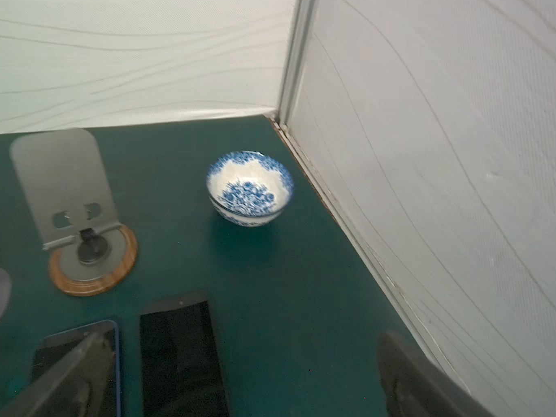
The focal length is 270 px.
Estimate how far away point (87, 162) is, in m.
0.269
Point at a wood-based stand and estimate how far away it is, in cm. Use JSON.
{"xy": [89, 247], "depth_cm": 31.7}
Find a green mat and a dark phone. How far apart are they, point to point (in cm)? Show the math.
Green mat: pixel (304, 293), depth ≈ 32.1 cm
Dark phone: pixel (182, 357), depth ≈ 26.1 cm
Difference in the image plane ≈ 13.5 cm
Depth difference = 32.1 - 26.1 = 6.0 cm
Straight-line distance = √(difference in the image plane² + depth difference²) = √(13.5² + 6.0²) = 14.8 cm
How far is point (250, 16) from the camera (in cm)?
49.9
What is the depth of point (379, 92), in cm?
38.3
